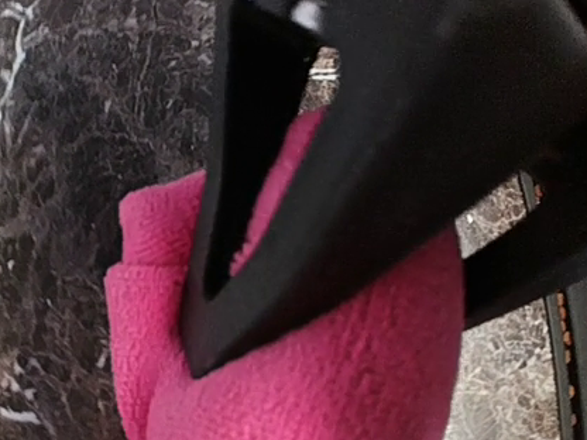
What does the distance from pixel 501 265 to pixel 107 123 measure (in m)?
0.264

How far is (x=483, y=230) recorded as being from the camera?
10.87 inches

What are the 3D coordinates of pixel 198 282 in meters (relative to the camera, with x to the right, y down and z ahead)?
(-0.016, 0.011, 0.081)

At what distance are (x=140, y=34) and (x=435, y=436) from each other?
315 mm

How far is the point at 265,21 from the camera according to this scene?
0.075 metres

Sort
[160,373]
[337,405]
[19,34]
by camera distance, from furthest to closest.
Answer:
[19,34], [160,373], [337,405]

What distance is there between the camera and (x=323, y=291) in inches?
2.31

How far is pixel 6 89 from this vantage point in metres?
0.287

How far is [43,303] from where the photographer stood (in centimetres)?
24.4

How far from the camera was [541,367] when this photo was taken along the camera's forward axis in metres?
0.251

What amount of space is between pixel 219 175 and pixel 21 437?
0.763 feet

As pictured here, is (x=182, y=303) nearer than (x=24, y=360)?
Yes

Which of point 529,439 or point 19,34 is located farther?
point 19,34

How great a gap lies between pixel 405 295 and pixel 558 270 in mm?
27

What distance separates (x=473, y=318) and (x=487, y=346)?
199 millimetres

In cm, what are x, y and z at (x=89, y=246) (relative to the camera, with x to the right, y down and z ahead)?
(-11.5, 1.3, 25.6)

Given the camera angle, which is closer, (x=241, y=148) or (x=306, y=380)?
(x=306, y=380)

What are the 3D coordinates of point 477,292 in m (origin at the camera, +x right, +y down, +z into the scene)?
(0.030, 0.012, 0.076)

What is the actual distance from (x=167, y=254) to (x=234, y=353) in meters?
0.029

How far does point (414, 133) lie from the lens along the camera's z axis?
0.045m

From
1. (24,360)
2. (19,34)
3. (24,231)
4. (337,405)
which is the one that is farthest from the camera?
(19,34)

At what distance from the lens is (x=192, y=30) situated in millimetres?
307

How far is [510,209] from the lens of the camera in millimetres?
282
